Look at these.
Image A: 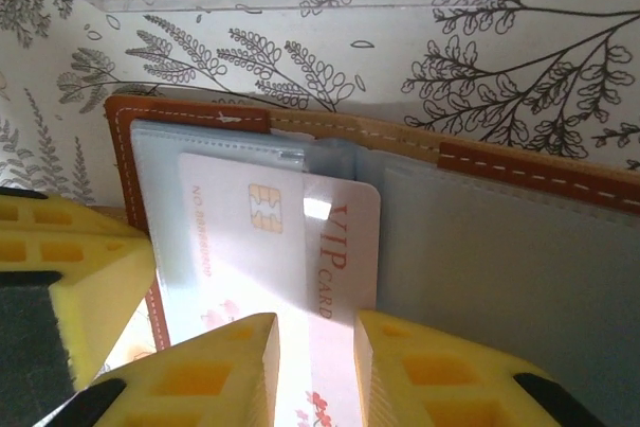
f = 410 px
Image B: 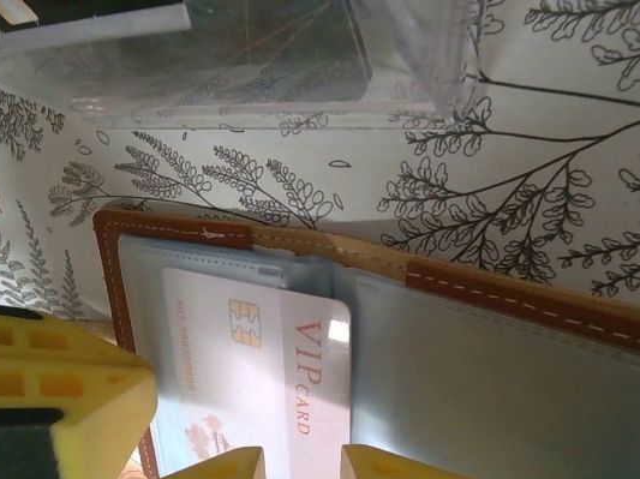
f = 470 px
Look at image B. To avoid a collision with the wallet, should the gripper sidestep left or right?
left

